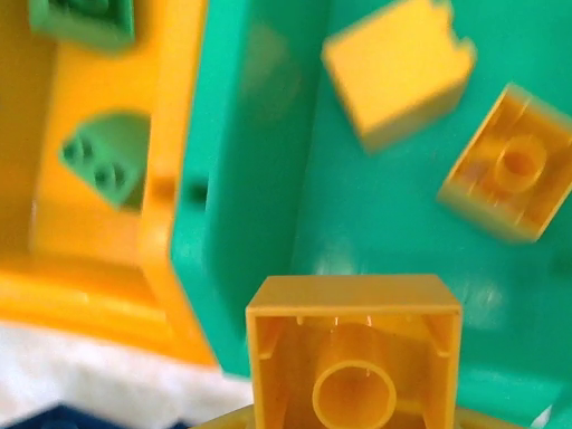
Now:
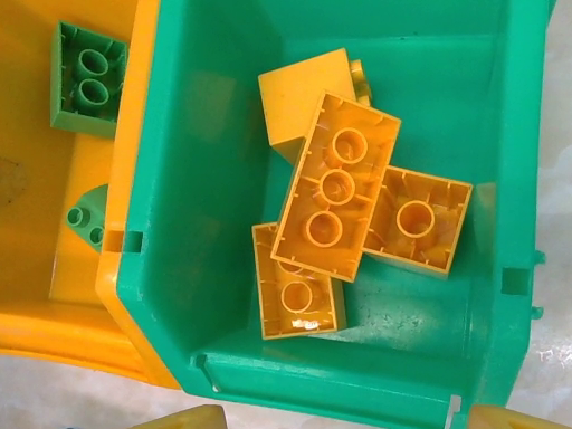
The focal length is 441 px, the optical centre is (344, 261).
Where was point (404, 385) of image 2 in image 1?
[505, 374]
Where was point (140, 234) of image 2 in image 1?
[201, 181]
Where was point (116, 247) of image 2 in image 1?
[166, 199]
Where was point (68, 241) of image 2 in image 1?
[57, 181]
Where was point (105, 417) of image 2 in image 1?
[105, 391]
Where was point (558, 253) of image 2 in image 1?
out of view
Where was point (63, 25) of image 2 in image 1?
out of view
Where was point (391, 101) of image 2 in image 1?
[468, 34]
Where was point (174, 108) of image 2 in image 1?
[248, 11]
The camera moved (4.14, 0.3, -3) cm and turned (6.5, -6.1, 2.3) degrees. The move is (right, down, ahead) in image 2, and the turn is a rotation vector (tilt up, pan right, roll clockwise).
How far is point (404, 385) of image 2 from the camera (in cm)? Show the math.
In image 1: (505, 374)
Lens distortion: small
With the camera's turn undone = (505, 374) rotated by (-6.5, 6.1, -2.3) degrees = (574, 428)
Disparity in x = 574 - 404 = 170 px
Pixels from centre = 574 - 344 = 230 px
Depth = (focal length * move right - pixels from centre * move ahead) / disparity = (441 * 4.14 - 230 * (-3)) / 170 = (1825.74 - (-690)) / 170 = 2515.74 / 170 = 14.8 cm
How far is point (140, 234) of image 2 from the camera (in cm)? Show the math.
In image 1: (201, 181)
Lens distortion: small
With the camera's turn undone = (201, 181) rotated by (-6.5, 6.1, -2.3) degrees = (251, 238)
Disparity in x = 251 - 140 = 111 px
Pixels from centre = 251 - 344 = -93 px
Depth = (focal length * move right - pixels from centre * move ahead) / disparity = (441 * 4.14 - (-93) * (-3)) / 111 = (1825.74 - 279) / 111 = 1546.74 / 111 = 13.9 cm
